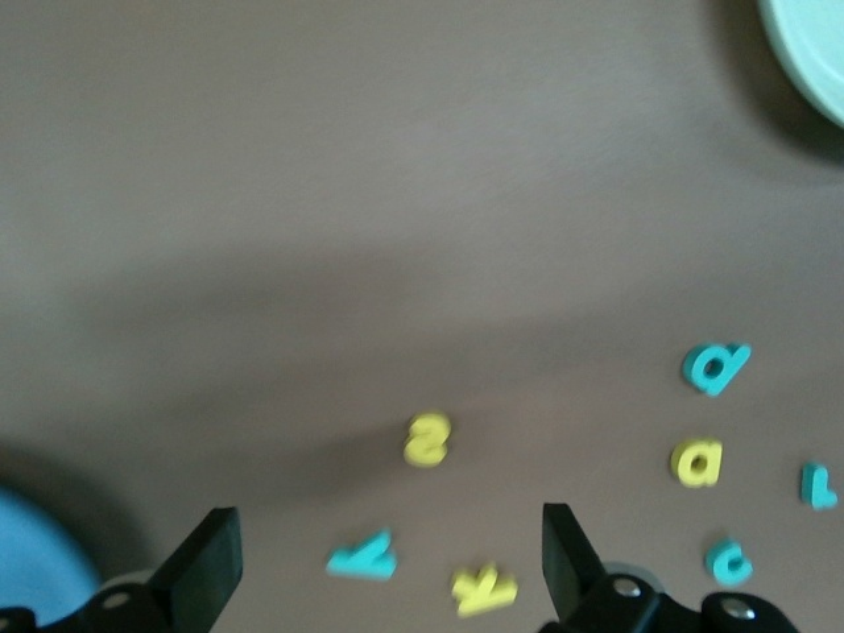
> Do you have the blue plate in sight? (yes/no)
Yes.
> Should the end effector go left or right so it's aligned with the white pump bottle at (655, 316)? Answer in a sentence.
I can't spot any white pump bottle.
